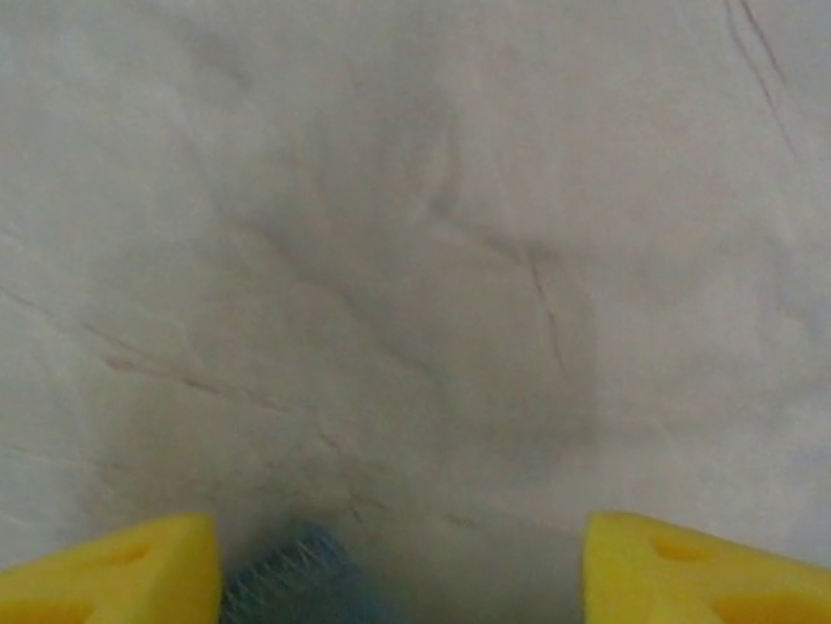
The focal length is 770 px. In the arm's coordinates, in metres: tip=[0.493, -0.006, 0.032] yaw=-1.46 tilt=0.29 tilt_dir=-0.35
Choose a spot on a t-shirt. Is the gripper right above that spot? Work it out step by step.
T-shirt: pixel (304, 623)
Where the gripper would land: (402, 497)
Gap right in the picture ≈ -0.014 m
Gap up in the picture ≈ -0.016 m
Picture right, in the arm's axes = (cos(yaw), sin(yaw)) = (cos(-1.46), sin(-1.46)) = (0.111, -0.994)
Picture up, in the arm's axes = (-sin(yaw), cos(yaw)) = (0.994, 0.111)
Move = gap right * picture right + gap up * picture up = -0.014 * (0.111, -0.994) + (-0.016) * (0.994, 0.111) = (-0.017, 0.012) m
Goal = tip + move = (0.493, -0.006) + (-0.017, 0.012) = (0.476, 0.006) m
Length of the move = sqrt((-0.017)^2 + 0.012^2) = 0.021 m
Lined up (within 0.02 m)? 0.021 >= 0.02, so no
